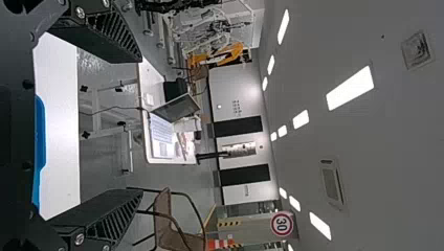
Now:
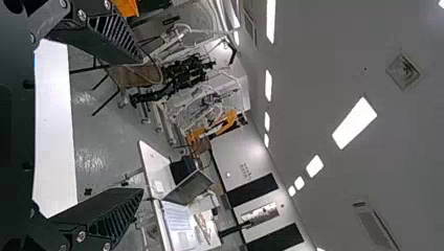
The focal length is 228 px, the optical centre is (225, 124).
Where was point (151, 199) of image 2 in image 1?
[140, 108]
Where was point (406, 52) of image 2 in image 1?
[429, 30]
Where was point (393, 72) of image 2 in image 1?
[406, 48]
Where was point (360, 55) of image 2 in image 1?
[384, 21]
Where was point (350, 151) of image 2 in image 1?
[337, 114]
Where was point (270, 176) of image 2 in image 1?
[258, 118]
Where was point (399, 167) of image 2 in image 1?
[372, 139]
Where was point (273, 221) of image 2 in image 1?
[249, 157]
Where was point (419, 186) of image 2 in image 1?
[381, 159]
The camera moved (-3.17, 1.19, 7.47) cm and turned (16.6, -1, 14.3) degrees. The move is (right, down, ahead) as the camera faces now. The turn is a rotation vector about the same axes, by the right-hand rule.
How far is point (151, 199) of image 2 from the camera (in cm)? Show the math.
Same point in image 1: (140, 108)
Lens distortion: small
Without the rotation = (140, 108) rotated by (-16.6, 1, -14.3) degrees = (149, 196)
Disparity in y = 196 − 199 = -3 px, too small to triangulate
Depth by eye ≈ 101.4 cm
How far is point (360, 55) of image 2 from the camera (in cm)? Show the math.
Same point in image 1: (384, 21)
Lens distortion: small
Without the rotation = (384, 21) rotated by (-16.6, 1, -14.3) degrees = (353, 60)
Disparity in x = 353 − 360 = -7 px, too small to triangulate
Depth by eye ≈ 235.8 cm
